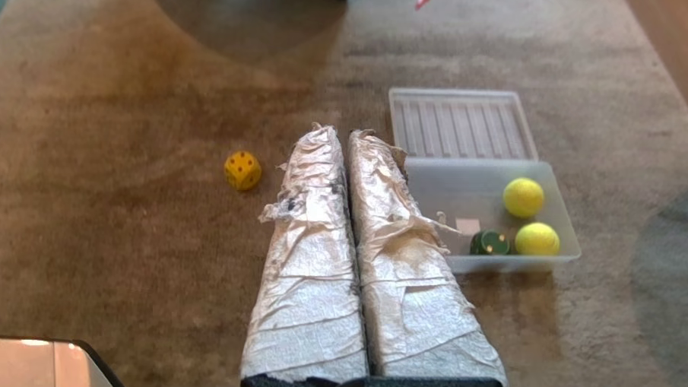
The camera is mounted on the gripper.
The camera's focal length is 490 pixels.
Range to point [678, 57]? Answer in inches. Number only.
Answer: 46.6
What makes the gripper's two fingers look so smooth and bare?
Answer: They aren't bare; they're wrapped in torn tape.
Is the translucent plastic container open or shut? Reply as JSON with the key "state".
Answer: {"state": "open"}
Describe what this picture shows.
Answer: A gripper with two tape-wrapped fingers is above a brown surface with a yellow die and a clear plastic box holding a couple of yellow balls and a dark green die.
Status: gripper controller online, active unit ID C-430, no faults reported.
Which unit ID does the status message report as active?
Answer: C-430
